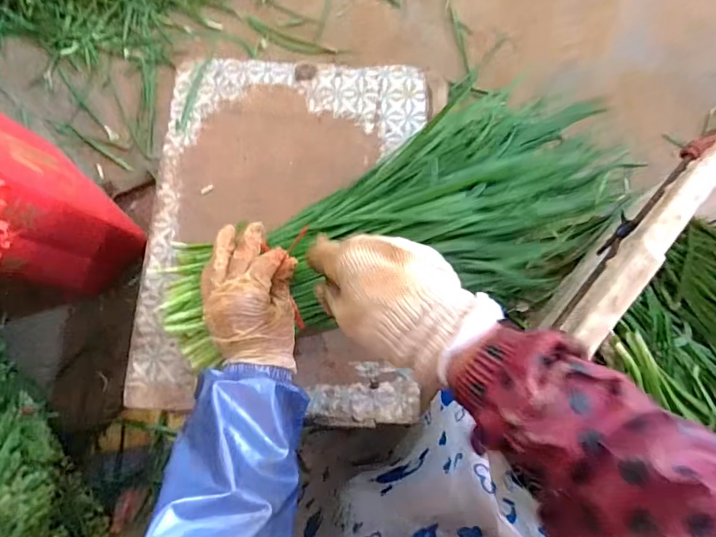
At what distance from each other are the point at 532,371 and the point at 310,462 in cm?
56.5

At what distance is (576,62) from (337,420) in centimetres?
74.9

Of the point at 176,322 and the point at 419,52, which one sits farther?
the point at 419,52

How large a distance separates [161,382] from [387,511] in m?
0.270

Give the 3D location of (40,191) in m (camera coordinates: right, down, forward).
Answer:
(-0.384, -0.093, 0.539)

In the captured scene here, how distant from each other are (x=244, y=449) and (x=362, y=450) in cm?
33.0

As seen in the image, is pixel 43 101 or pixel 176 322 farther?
pixel 43 101

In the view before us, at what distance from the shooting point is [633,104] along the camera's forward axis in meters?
0.835

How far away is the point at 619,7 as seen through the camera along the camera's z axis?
0.832m

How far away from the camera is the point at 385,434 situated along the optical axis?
59.5cm

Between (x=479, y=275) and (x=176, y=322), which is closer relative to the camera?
(x=176, y=322)

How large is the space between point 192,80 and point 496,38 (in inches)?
22.55

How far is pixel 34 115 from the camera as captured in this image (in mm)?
814

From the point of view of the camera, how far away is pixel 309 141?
0.539 meters

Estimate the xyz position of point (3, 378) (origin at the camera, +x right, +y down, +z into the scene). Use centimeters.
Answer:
(-49.5, 15.3, 62.3)

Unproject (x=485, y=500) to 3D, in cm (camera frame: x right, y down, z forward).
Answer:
(8.9, 16.3, 31.6)

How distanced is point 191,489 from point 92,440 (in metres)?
0.533

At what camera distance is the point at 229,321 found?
1.236ft

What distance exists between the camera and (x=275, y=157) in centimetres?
53.7

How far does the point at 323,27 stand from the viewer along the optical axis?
33.27 inches

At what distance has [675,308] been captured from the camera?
638 mm

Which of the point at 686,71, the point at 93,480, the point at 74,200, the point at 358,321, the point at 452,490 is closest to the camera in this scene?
the point at 358,321

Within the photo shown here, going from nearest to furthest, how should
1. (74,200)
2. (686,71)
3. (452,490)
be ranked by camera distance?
(452,490) < (74,200) < (686,71)
